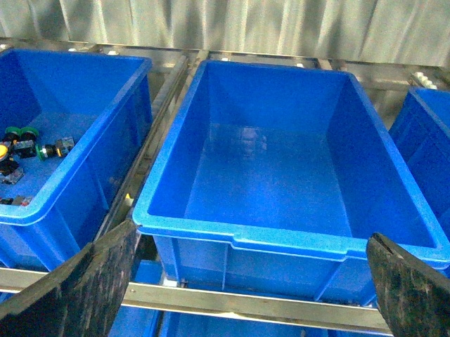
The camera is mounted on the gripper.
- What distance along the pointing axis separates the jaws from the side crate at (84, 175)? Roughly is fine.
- 0.28m.
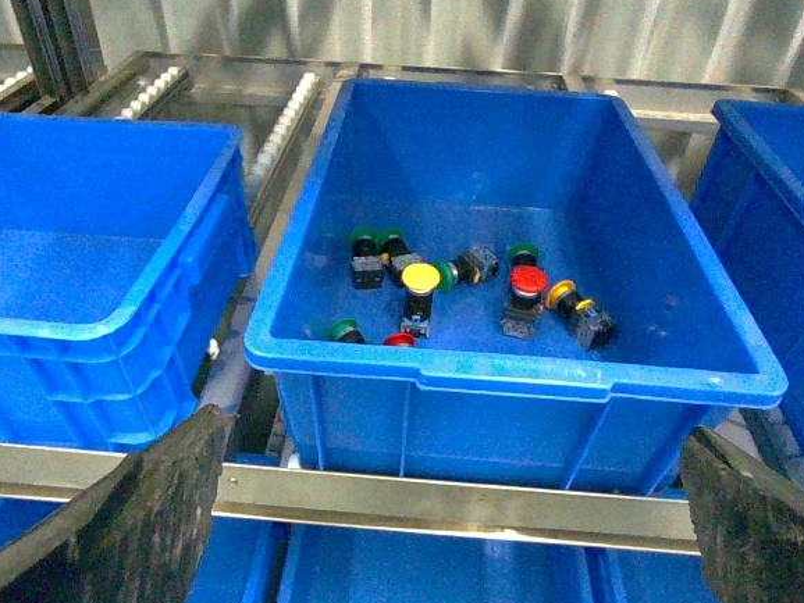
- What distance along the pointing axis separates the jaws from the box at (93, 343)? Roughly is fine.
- 0.23m.
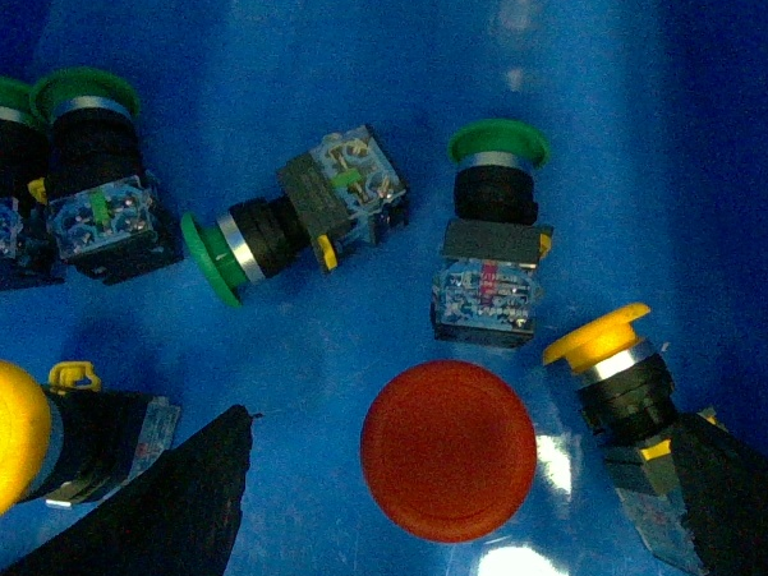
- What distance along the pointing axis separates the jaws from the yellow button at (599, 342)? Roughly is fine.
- 0.06m.
